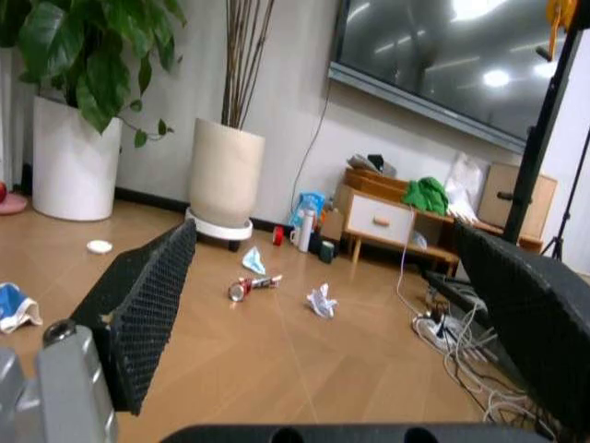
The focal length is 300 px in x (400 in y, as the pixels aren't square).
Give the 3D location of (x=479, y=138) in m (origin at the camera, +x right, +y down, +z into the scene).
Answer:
(1.534, -0.525, 2.420)

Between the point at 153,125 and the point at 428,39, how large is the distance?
1938mm

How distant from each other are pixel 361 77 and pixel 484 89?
1.042 metres

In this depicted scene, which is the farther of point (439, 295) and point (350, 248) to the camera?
point (350, 248)

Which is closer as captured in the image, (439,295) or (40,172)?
(40,172)

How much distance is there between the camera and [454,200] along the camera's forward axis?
2.341 m

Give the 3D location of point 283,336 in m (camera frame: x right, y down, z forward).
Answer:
(-0.035, 0.305, 1.078)

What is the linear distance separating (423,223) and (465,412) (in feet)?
5.035

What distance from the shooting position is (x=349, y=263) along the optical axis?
2024 mm

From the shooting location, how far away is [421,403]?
3.104 feet

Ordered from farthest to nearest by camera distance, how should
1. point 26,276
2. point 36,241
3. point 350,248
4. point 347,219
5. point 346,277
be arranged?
point 350,248 > point 347,219 > point 346,277 > point 36,241 > point 26,276

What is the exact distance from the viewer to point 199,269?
135.5 cm

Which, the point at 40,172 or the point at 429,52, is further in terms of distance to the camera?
the point at 429,52

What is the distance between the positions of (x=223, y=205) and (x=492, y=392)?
131.8 centimetres

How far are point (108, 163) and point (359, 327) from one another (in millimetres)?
1365

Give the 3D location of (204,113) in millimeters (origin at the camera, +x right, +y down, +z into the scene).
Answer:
(-589, -546, 1960)

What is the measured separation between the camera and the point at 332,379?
3.087ft

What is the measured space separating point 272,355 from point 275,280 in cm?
42.5

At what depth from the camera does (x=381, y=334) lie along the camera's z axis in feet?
4.196

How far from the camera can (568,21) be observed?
1.637 metres

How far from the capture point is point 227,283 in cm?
131.0

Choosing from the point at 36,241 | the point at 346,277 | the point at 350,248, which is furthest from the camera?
the point at 350,248

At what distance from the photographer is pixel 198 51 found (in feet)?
6.172
